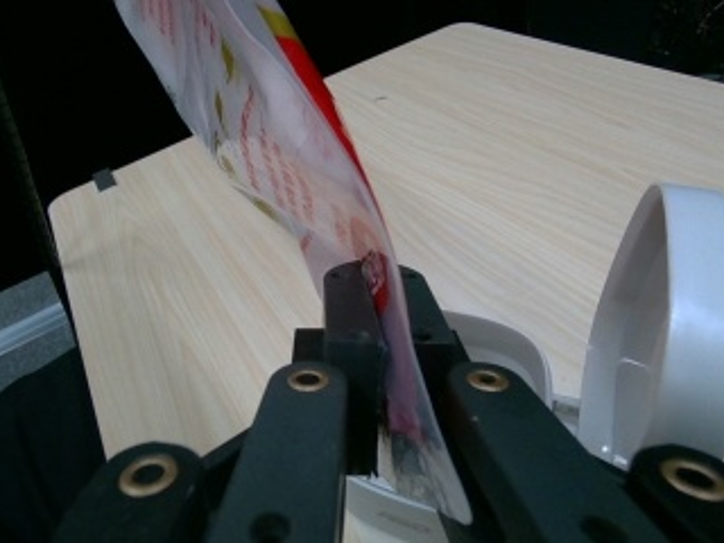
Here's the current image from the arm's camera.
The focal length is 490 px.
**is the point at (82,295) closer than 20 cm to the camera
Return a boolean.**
false

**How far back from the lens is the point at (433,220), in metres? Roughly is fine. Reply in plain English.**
In this image, the depth of the point at (433,220) is roughly 0.39 m.

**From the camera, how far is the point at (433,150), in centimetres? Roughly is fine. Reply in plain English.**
The camera is separated from the point at (433,150) by 47 cm.

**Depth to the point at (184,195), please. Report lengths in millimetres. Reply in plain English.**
The range from the camera to the point at (184,195) is 478 mm.

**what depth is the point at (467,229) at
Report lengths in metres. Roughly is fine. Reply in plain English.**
The point at (467,229) appears at a camera distance of 0.38 m.

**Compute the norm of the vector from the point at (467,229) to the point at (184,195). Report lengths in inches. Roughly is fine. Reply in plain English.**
The 3D distance between the point at (467,229) and the point at (184,195) comes to 11 in.

